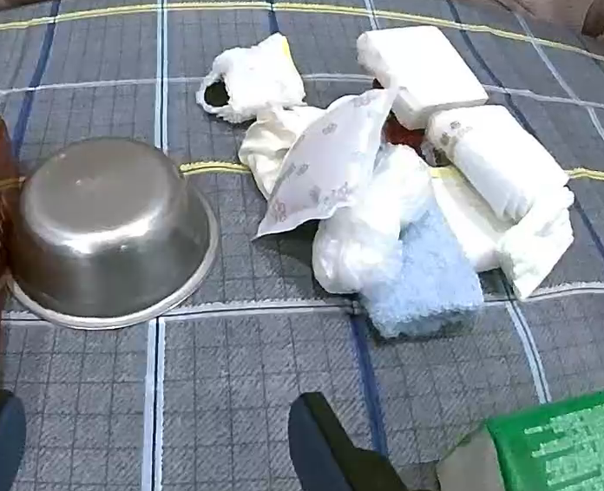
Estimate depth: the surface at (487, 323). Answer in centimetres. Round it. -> 30 centimetres
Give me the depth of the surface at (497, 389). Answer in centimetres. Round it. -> 27 centimetres
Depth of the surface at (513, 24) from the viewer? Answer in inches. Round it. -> 22 inches
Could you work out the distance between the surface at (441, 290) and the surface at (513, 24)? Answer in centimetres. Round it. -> 45 centimetres
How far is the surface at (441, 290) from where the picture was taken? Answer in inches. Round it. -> 10 inches
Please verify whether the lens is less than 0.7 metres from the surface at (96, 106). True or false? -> true
